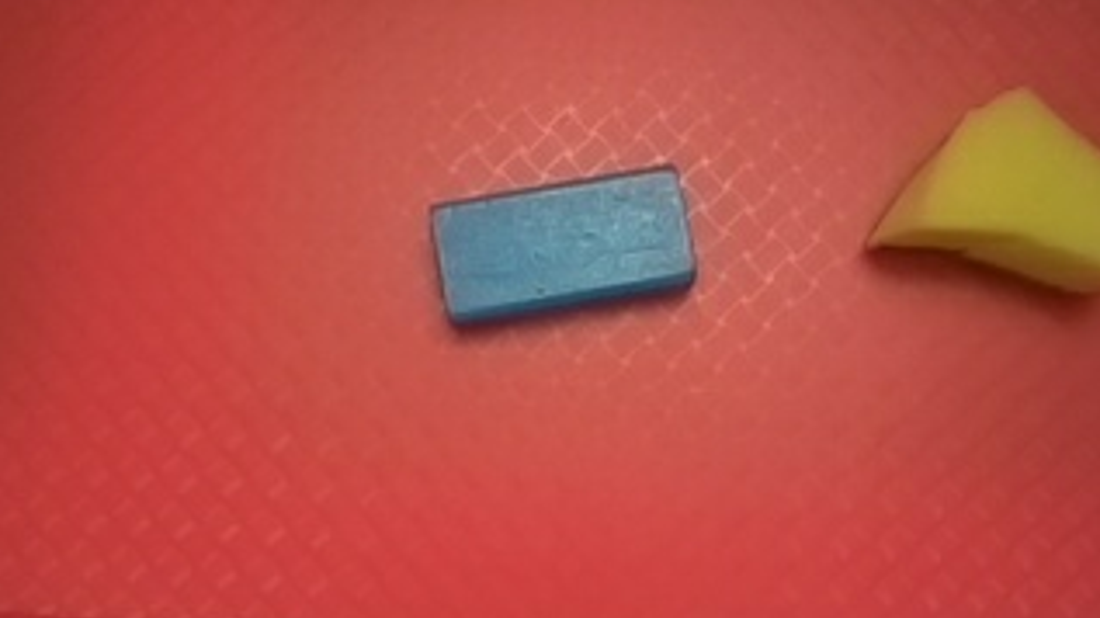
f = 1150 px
In a selfie-style mirrored version of this photo, is the yellow sponge on the right side?
no
To set a sponge in the same half of the image as the yellow sponge, should the robot put it in the left or right half?
right
